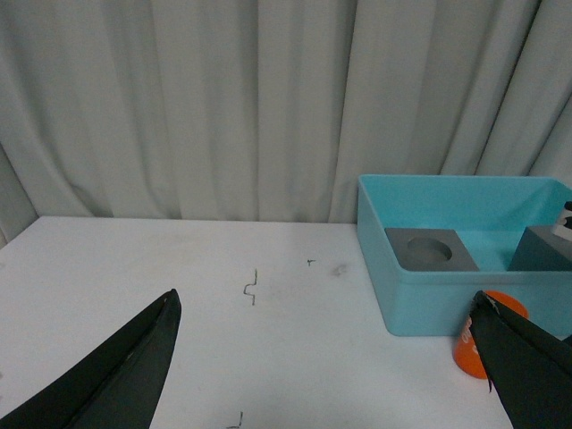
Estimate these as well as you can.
Input: How far is the spot at x=170, y=237 from where the picture was taken? [centimeters] Reply in plain English.
Output: Somewhere near 58.0cm.
Input: Could you estimate how far the spot at x=128, y=70 is from the camera? [centimeters] Reply in plain English.
Output: 47.8cm, roughly.
Input: From the camera, how far is the spot at x=389, y=101? [centimeters] Reply in plain English.
Output: The camera is 48.9cm from the spot at x=389, y=101.
Input: How far does the camera sit from the spot at x=138, y=143? [centimeters] Reply in plain English.
Output: 53.7cm or so.
Input: Which one's further back, the spot at x=217, y=297 or the spot at x=295, y=400? Reply in plain English.
Output: The spot at x=217, y=297, it's more distant.
Input: Measure how far the spot at x=128, y=70 and the spot at x=170, y=237 are from each other. [centimeters] Reply in plain English.
Output: roughly 25.3cm
Input: Estimate depth: the spot at x=30, y=325. [centimeters] Reply in plain English.
Output: 42.4cm, roughly.
